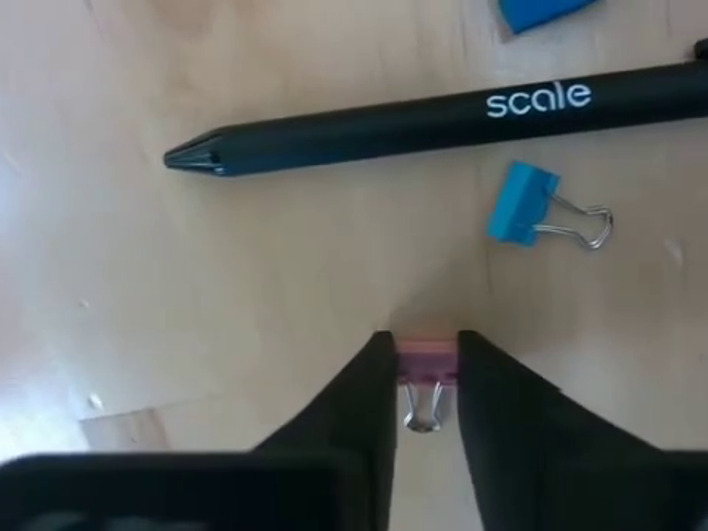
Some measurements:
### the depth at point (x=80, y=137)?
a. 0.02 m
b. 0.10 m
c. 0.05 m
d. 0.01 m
b.

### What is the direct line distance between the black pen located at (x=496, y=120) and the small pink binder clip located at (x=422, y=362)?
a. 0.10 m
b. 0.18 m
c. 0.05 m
c.

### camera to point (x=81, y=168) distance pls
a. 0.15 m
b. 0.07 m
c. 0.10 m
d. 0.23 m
c.

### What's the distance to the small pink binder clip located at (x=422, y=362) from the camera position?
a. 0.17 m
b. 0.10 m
b.

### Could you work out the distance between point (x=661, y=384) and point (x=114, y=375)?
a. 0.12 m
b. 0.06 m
a.

